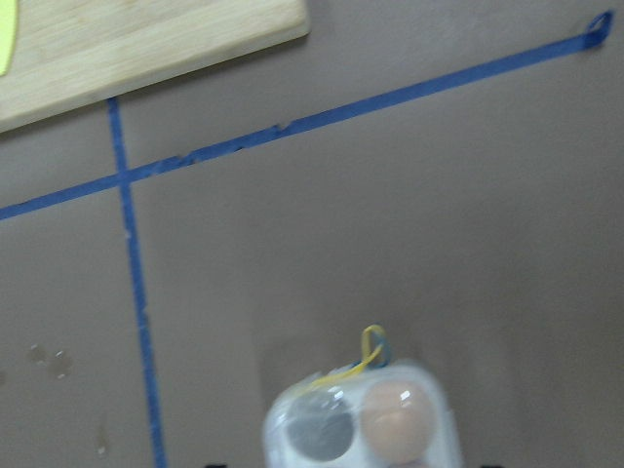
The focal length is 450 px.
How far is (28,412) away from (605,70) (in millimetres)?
484

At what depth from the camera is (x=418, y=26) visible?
31.2cm

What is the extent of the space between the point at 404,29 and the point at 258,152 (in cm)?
13.3

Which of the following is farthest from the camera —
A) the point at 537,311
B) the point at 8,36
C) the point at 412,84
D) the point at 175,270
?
the point at 8,36

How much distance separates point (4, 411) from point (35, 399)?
32 mm

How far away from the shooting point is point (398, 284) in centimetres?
30.3

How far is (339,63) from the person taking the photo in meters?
0.322

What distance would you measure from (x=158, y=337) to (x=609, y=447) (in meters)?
0.306

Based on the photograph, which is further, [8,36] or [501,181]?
[8,36]

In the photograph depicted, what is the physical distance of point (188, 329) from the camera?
33.3cm

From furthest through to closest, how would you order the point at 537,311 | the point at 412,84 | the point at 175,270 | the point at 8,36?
1. the point at 8,36
2. the point at 175,270
3. the point at 412,84
4. the point at 537,311

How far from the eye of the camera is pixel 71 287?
356mm

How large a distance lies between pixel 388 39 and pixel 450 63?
0.047m

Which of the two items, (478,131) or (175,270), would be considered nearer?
(478,131)

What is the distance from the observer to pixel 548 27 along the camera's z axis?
0.962 ft

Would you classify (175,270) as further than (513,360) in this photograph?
Yes

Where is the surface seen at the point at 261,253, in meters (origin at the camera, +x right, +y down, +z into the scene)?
(-0.037, 0.015, 0.325)

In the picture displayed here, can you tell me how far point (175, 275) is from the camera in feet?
1.110

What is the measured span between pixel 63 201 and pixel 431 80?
29.8cm

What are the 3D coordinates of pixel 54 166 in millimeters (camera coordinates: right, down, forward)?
(-212, -54, 368)

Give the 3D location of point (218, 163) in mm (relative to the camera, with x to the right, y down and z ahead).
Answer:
(-71, -52, 337)

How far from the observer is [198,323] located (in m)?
0.332

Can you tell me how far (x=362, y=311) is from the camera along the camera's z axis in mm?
307
